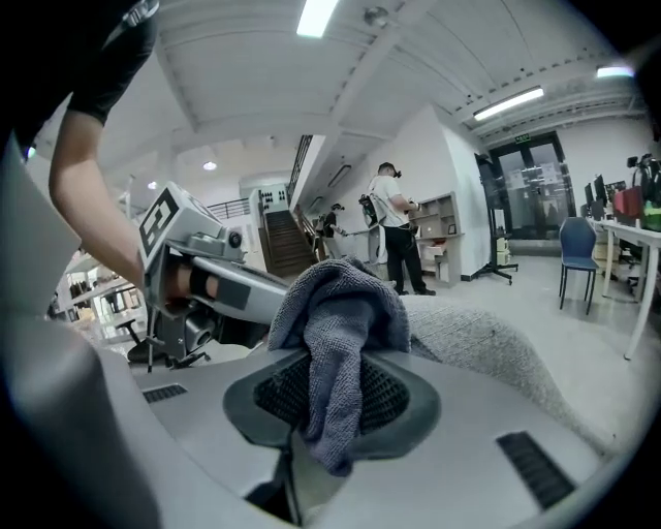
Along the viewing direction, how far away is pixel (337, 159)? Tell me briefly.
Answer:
About 11.6 feet.
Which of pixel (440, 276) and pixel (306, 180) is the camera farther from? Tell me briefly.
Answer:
Looks like pixel (306, 180).
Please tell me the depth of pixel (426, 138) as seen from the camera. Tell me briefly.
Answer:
6.4 feet or so.
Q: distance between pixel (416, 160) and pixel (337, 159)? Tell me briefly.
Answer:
Best guess: 6.8 feet.
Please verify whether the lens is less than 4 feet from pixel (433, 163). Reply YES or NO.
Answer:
NO.
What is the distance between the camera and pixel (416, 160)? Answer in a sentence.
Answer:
Pixel (416, 160) sits about 7.4 feet away.
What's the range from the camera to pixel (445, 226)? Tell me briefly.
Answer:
Maybe 7.0 feet.
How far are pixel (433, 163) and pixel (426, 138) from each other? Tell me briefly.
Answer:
Straight line: 1.6 feet.
